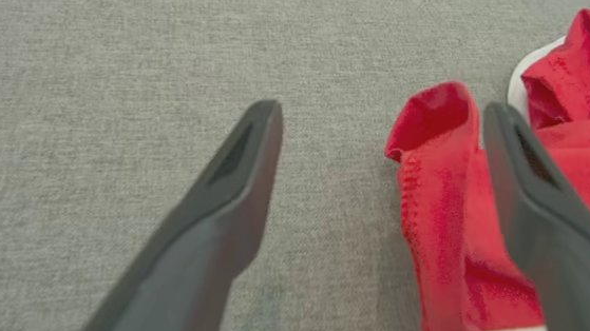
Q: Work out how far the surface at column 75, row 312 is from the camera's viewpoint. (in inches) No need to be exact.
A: Somewhere near 6 in.
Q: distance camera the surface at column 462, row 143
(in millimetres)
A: Somewhere near 126 mm.
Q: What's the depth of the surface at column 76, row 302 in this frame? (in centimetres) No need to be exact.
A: Looks like 15 cm.
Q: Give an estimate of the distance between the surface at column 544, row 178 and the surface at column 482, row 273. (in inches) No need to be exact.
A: 2 in or so.
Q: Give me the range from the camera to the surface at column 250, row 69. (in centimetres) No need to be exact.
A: It's 21 cm away.
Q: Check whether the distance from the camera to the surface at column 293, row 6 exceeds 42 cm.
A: Nope
